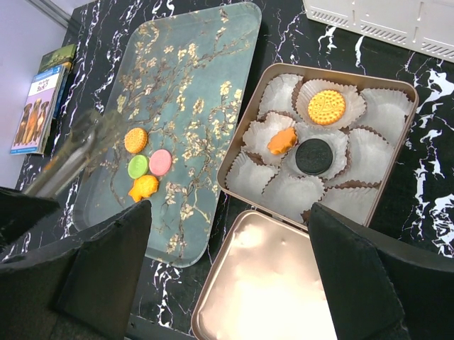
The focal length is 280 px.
1. Suppose I rotate this shot 90° counterclockwise to make it portrait. Will the green disc at x=137, y=166 sit lower or higher in the frame than the orange cookie at x=327, y=105?
Lower.
2. To drag the orange cookie at x=327, y=105 away from the pink disc at x=161, y=159, should I pull it leftward in the picture?
No.
3. With pixel columns counted from the left edge, is the centre column minus the black disc at x=314, y=154's column negative or positive?
Negative.
4. Which edge of the image, right or left, should be trimmed inward to remove the green disc at x=137, y=166 while keeping the black disc at x=314, y=154?
Left.
